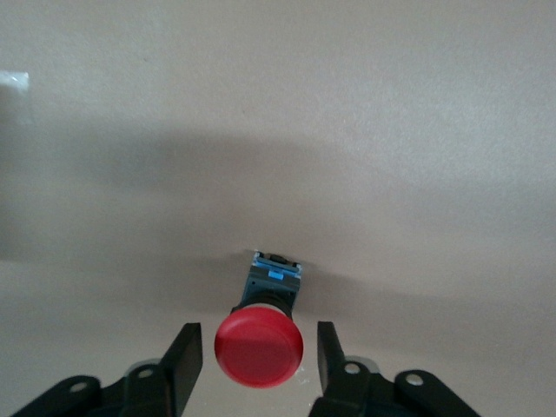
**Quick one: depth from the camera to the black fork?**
not in the image

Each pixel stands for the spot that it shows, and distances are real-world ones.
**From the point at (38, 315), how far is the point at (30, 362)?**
3.9 centimetres

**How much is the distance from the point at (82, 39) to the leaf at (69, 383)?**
not in this picture

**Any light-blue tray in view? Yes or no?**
no

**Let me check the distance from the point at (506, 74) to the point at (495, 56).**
1.1 centimetres

